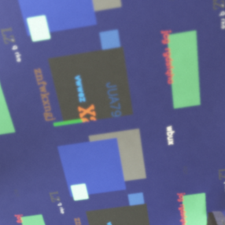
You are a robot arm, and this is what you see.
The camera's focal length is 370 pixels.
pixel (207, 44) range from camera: 10 centimeters
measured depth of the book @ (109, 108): 10 centimeters
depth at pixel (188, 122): 11 centimeters
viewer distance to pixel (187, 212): 12 centimeters
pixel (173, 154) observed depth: 11 centimeters
